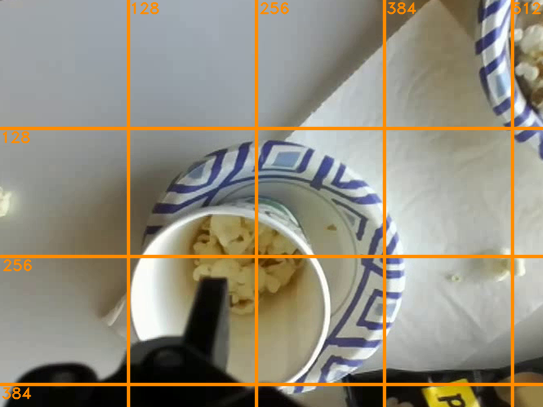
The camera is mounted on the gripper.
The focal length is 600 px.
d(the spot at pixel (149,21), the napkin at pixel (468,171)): 20.5 centimetres
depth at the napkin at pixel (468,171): 35.2 centimetres
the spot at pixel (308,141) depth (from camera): 35.4 centimetres
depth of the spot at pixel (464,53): 33.7 centimetres
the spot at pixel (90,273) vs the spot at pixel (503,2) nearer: the spot at pixel (503,2)
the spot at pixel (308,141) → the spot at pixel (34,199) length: 17.9 centimetres
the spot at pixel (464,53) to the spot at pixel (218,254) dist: 17.8 centimetres
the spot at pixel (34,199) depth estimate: 38.5 centimetres
